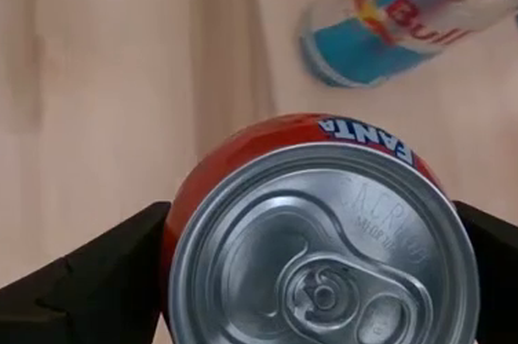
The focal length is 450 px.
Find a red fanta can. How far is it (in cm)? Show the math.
Pixel: (324, 263)
Edges: (163, 249), (473, 249)
Apparent size = 473 - 163 = 310 px
Actual size ≈ 5.7 cm
Distance from the camera = focal length * actual size / apparent size = 450 * 5.7 / 310 = 8.3 cm
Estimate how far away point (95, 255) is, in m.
0.076
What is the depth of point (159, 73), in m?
0.348
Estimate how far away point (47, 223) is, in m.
0.315
